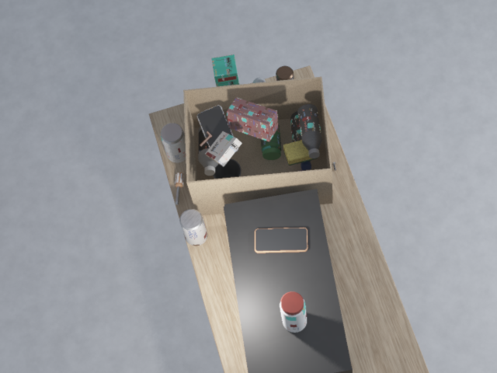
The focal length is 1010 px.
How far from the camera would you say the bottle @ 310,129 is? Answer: Roughly 2.85 m from the viewpoint.
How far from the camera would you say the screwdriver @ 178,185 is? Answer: Roughly 2.99 m from the viewpoint.
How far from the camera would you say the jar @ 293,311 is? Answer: Roughly 2.48 m from the viewpoint.
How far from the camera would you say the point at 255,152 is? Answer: Roughly 3.04 m from the viewpoint.
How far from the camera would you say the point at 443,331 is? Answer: Roughly 3.71 m from the viewpoint.
